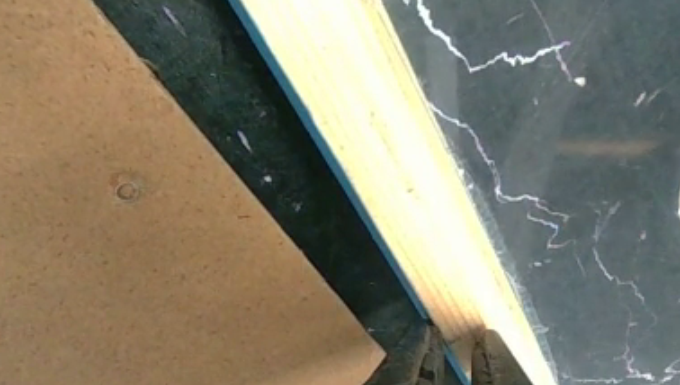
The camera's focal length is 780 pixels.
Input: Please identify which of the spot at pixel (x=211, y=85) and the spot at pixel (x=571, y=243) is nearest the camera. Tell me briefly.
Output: The spot at pixel (x=211, y=85).
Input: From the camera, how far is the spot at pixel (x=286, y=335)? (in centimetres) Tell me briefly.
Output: It's roughly 14.7cm from the lens.
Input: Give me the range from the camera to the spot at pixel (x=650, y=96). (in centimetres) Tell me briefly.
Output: Its depth is about 15.7cm.
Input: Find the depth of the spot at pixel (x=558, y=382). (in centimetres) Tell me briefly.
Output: 19.4cm or so.
